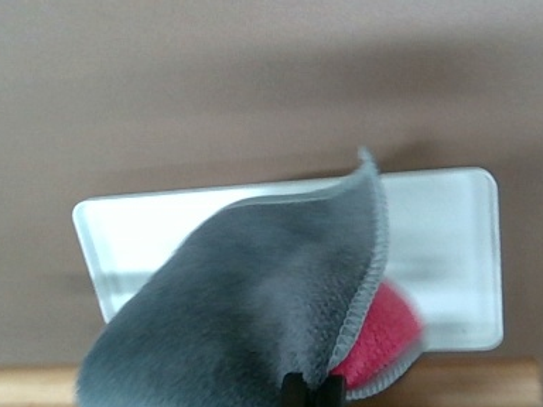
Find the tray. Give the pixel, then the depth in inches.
(457, 233), 11.3 inches
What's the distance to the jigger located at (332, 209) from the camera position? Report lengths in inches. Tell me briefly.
I can't spot any jigger.
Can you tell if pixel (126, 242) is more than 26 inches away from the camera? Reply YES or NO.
NO
